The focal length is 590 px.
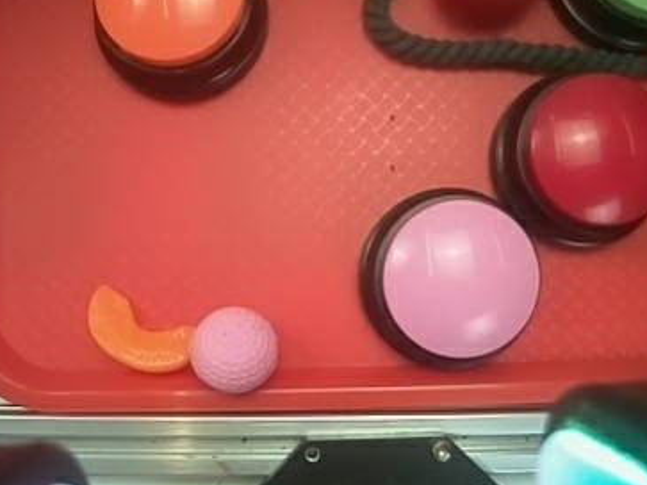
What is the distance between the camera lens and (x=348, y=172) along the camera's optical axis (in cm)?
29.6

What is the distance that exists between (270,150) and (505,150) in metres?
0.116

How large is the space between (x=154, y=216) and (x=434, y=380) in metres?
0.159

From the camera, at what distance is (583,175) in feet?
0.864

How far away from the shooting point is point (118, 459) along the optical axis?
27.7cm

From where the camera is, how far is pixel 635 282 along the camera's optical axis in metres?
0.294

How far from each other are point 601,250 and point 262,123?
183mm

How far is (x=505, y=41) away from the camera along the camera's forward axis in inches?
11.53

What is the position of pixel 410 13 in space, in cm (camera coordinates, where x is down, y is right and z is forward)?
(-11.7, 4.5, 30.3)

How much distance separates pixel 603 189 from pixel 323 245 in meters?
0.132

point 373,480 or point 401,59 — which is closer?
point 373,480

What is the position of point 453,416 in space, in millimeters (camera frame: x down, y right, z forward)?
(83, 62, 278)

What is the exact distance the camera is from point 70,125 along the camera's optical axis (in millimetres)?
296

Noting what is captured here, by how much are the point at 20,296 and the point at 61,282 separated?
2.2 cm

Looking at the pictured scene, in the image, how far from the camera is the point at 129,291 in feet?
0.946

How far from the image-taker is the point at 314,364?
0.941 feet

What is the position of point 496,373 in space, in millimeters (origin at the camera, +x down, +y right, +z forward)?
(64, 84, 283)

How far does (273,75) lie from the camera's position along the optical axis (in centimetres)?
30.0

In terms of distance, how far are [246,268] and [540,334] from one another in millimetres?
150
